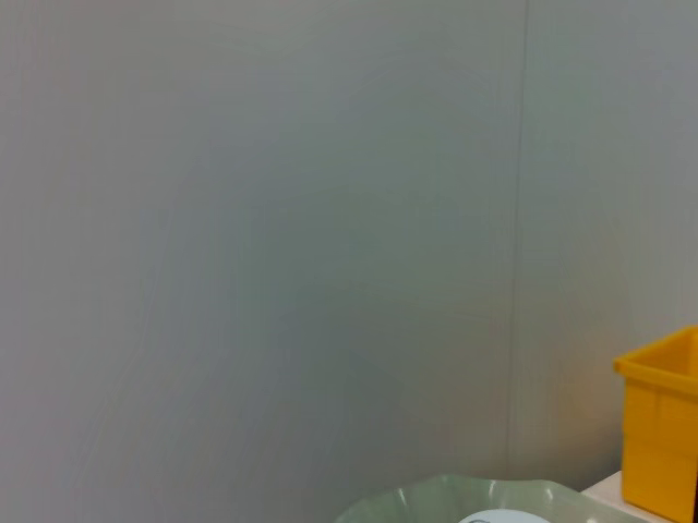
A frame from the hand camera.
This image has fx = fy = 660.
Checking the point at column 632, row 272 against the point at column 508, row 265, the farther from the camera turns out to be the point at column 632, row 272.
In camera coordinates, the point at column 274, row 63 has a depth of 0.366 meters.
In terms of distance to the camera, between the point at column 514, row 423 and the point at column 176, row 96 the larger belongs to the point at column 514, row 423.
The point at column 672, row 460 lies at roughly 0.490 meters from the camera.
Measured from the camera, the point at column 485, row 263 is 0.492 meters away.
